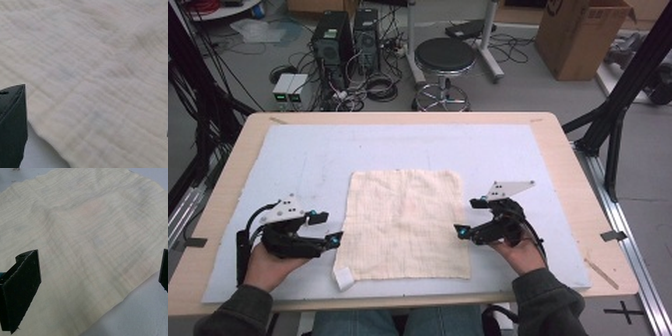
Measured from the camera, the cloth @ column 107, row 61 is two hundred twenty-nine millimetres away.
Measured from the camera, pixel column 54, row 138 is one hundred seventy-one millimetres away.
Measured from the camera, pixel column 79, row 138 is one hundred seventy-four millimetres away.
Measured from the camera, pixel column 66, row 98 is one hundred ninety-five millimetres away.
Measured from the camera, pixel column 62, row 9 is two hundred seventy millimetres away.
